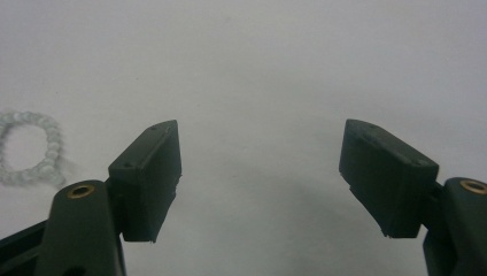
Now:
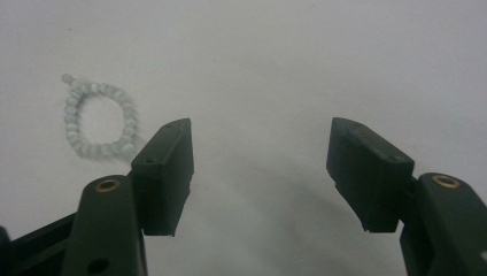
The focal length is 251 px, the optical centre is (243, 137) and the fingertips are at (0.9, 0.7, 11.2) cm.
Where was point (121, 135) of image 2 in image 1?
[43, 158]
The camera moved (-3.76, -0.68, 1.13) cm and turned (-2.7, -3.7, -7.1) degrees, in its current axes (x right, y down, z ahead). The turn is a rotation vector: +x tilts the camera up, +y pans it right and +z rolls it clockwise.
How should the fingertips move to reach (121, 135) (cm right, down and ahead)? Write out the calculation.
Match in image 1: (43, 158)
Lens distortion: small
Without the rotation = (43, 158) rotated by (2.7, 3.7, 7.1) degrees = (68, 123)
Parallax in x = 68 − 121 = -53 px
Pixels from centre = 68 − 243 = -175 px
Depth = (focal length × move right − pixels from centre × move ahead) / parallax = (251 × (-3.76) − (-175) × 1.13) / (-53) = (-943.76 − (-197.75)) / (-53) = -746.01 / (-53) = 14.1 cm
Right of the camera = (x − centre x) × depth / focal length = (121 − 243) × 14.1 / 251 = -6.9 cm
Down from the camera = (y − centre y) × depth / focal length = (135 − 137) × 14.1 / 251 = -0.1 cm
Offset = (right, down, depth) − fingertips = (-6.9, -0.1, 14.1) − (0.9, 0.7, 11.2) = (-7.8, -0.8, 2.9) cm
Between the fingers? no
